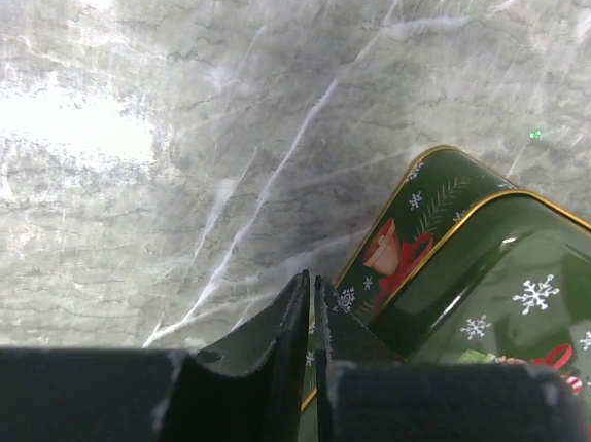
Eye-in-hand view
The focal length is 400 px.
How far across, left or right, is the green tin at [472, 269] from the jaws?
1: 47 millimetres left
2: 47 millimetres right
2
Give me the range from the camera to the green tin.
1: 190 millimetres
2: 115 millimetres
2
